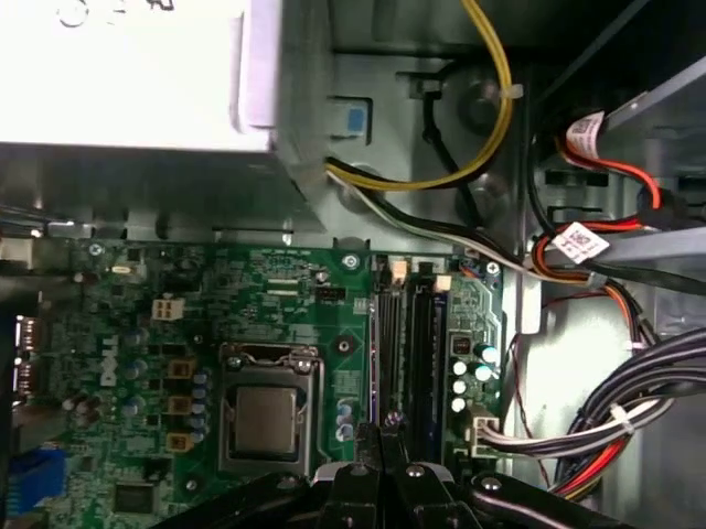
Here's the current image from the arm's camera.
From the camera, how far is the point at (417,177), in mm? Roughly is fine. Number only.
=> 236
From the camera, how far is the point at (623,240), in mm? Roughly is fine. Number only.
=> 142
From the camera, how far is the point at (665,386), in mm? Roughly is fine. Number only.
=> 166
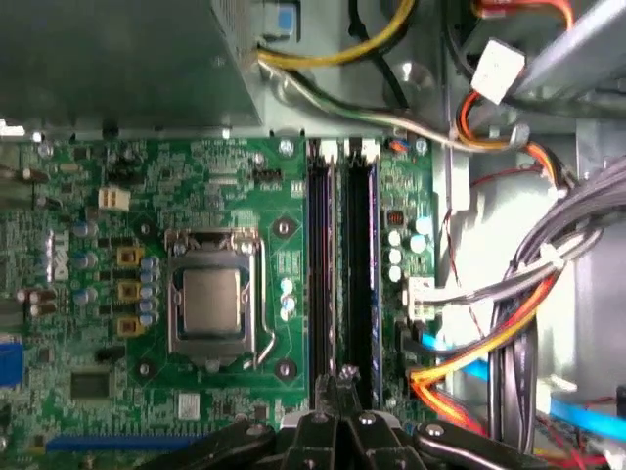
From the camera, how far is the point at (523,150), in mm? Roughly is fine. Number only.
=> 186
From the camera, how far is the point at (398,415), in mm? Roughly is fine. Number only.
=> 197
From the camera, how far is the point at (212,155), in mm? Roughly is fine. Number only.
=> 211
